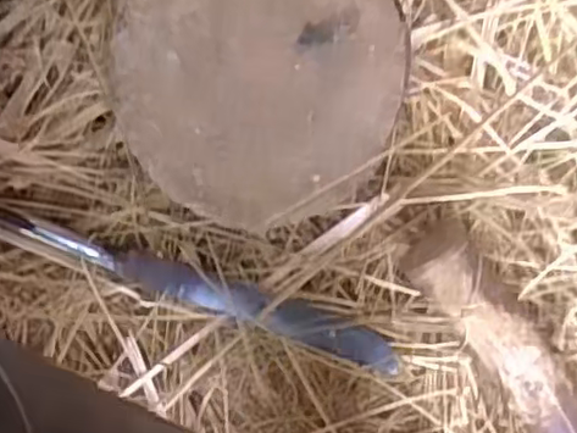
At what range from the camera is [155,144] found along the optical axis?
62.1 centimetres

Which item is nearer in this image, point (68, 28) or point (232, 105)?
point (232, 105)

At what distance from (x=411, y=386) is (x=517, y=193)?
0.225m

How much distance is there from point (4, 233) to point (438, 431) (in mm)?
505

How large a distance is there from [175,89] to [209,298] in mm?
261

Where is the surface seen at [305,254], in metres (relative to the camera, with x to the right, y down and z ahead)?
(0.015, 0.042, 0.817)

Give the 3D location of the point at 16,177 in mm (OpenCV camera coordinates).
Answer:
(-289, -40, 783)

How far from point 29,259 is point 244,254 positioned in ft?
0.755

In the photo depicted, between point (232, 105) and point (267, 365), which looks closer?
point (232, 105)

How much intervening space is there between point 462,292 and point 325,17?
11.52 inches

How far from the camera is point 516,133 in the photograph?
2.633ft

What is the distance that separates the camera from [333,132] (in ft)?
2.171

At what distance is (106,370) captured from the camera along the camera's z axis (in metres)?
0.795

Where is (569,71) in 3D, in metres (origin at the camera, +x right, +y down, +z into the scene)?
(0.264, -0.136, 0.790)

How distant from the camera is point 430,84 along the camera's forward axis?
0.785m

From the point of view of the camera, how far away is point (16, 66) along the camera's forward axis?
0.789m

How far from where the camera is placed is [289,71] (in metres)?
0.634

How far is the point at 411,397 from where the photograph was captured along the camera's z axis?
2.601 ft

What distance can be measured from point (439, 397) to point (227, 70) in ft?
1.379

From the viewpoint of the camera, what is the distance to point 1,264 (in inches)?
30.73
